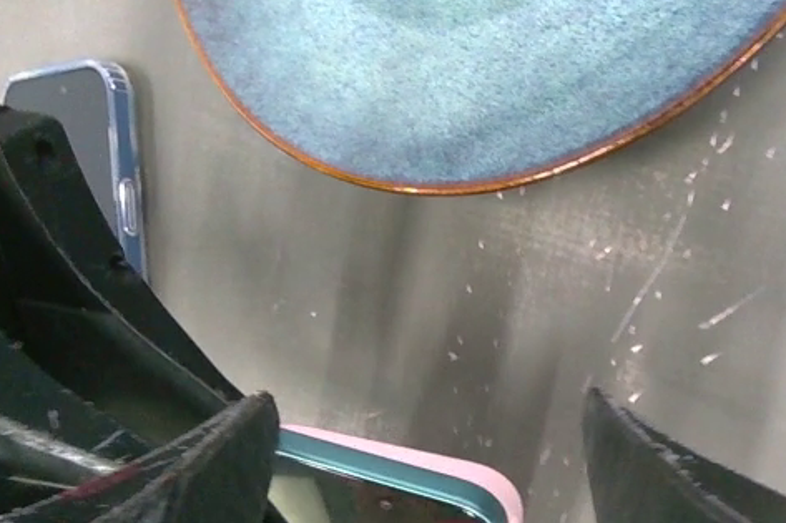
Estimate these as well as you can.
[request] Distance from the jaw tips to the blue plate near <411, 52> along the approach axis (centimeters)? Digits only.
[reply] 9.8
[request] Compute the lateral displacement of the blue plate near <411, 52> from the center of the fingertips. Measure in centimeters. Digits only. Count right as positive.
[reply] -0.6
